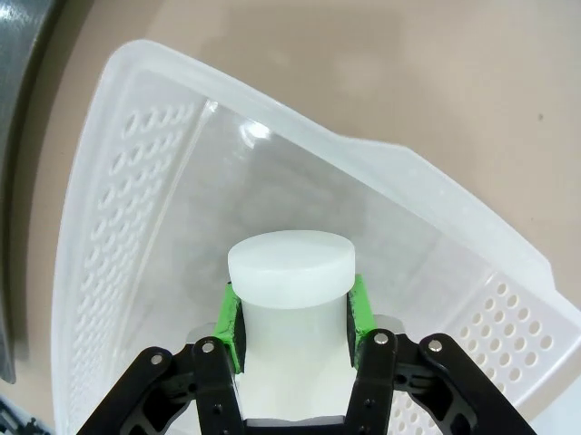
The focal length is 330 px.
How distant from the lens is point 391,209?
0.521ft

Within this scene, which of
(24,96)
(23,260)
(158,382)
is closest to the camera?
(158,382)

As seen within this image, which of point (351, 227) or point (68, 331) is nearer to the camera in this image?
point (68, 331)

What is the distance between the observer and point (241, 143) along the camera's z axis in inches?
5.71

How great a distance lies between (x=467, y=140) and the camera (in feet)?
0.47

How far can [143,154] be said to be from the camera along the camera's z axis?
0.10 metres

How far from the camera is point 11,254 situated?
168 millimetres

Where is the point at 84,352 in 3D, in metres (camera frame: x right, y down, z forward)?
(-0.103, 0.064, 0.134)

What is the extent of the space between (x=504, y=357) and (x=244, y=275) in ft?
0.48

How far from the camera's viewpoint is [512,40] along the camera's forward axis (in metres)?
0.12

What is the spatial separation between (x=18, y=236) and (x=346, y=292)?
20.5 cm

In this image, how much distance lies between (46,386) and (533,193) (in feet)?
1.43

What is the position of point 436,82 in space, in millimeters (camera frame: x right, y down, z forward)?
(68, -66, 133)

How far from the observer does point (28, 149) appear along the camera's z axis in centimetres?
14.0

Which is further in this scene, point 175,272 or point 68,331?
point 175,272

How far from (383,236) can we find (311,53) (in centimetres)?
9.6

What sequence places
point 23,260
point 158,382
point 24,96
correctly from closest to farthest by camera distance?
point 158,382 → point 24,96 → point 23,260

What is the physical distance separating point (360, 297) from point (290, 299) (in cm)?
3.1

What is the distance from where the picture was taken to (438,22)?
12.0cm

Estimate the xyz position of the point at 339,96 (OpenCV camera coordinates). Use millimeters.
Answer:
(22, -57, 138)

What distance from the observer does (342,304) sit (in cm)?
12.9

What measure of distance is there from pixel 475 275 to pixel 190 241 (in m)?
0.17
